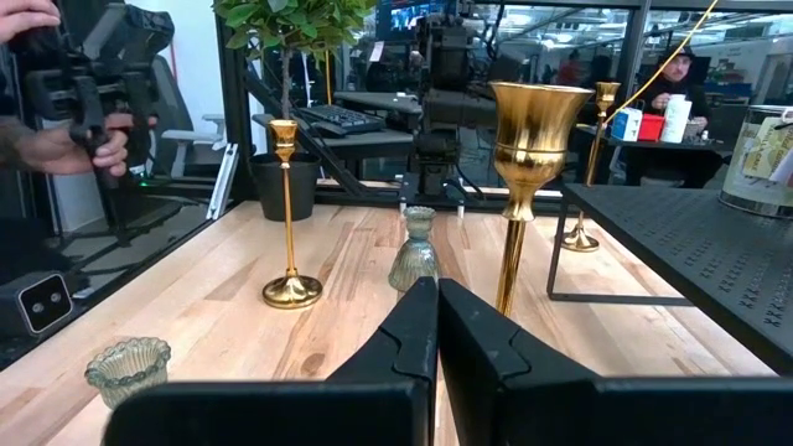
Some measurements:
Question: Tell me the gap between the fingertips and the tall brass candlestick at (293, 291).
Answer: 371 millimeters

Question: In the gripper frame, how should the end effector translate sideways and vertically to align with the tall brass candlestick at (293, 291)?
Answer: left by 137 millimeters, down by 173 millimeters

